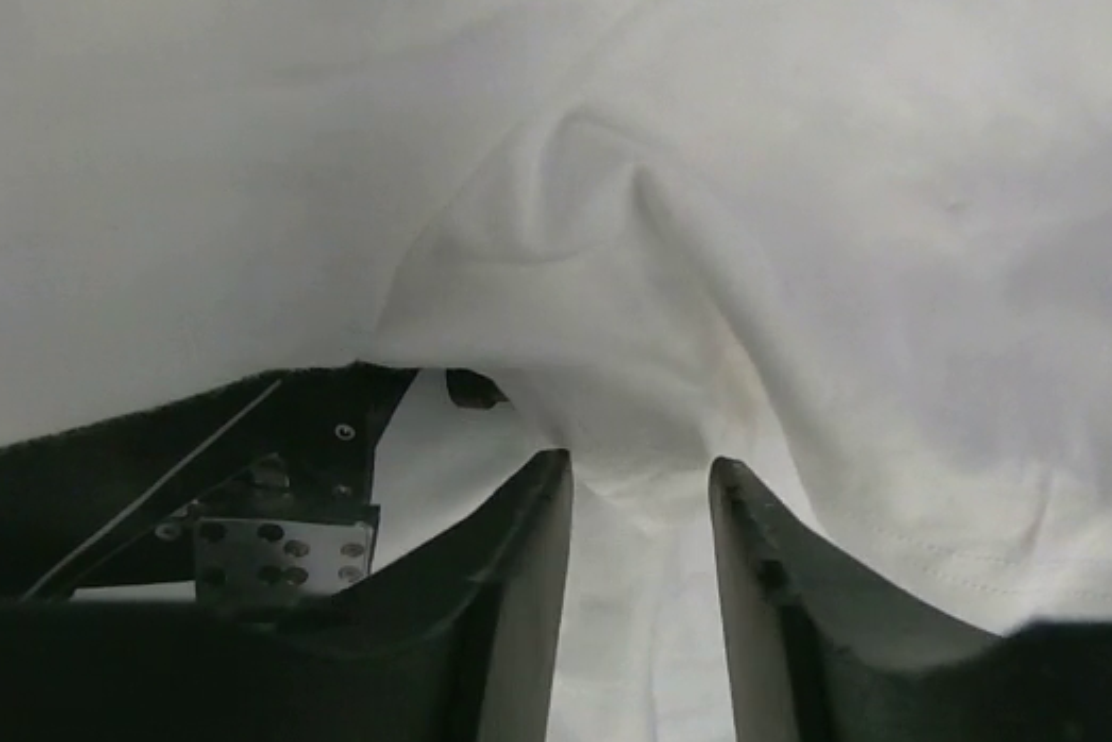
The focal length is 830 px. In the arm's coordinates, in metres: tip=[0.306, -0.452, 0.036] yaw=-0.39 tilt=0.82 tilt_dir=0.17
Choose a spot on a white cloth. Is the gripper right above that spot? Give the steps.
White cloth: pixel (738, 156)
Going straight down, the gripper lands at: (613, 466)
Offset right in the picture ≈ 0.019 m
Offset up in the picture ≈ 0.056 m
Picture right, in the arm's axes = (cos(yaw), sin(yaw)) = (cos(-0.39), sin(-0.39)) = (0.925, -0.380)
Picture up, in the arm's axes = (-sin(yaw), cos(yaw)) = (0.380, 0.925)
Move = offset right × picture right + offset up × picture up = 0.019 × (0.925, -0.380) + 0.056 × (0.380, 0.925) = (0.039, 0.045) m
New position = tip + move = (0.306, -0.452) + (0.039, 0.045) = (0.345, -0.407) m
Length of the move = √(0.039² + 0.045²) = 0.060 m
Lined up (within 0.02 m)? 0.060 ≥ 0.02, so no
